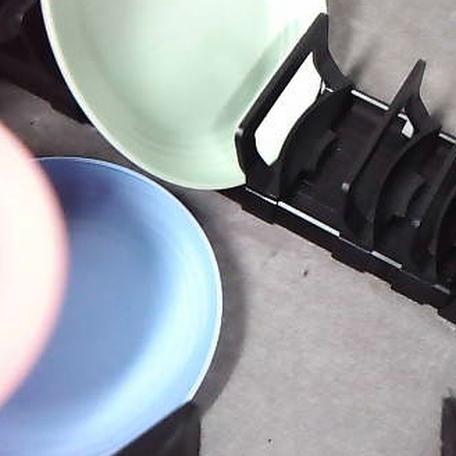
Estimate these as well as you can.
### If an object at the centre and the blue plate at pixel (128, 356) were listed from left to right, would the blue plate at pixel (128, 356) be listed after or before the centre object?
before

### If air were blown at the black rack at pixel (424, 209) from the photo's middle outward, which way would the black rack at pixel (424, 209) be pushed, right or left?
right

